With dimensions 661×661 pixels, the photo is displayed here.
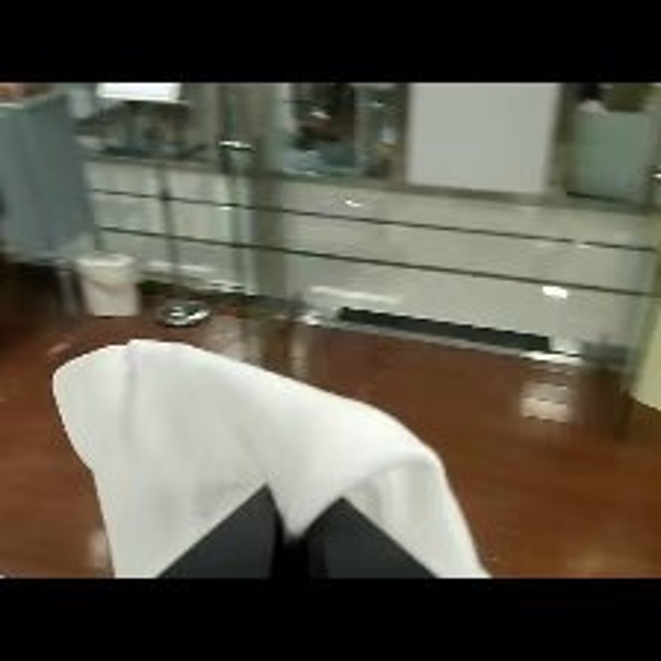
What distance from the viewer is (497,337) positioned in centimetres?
151.4
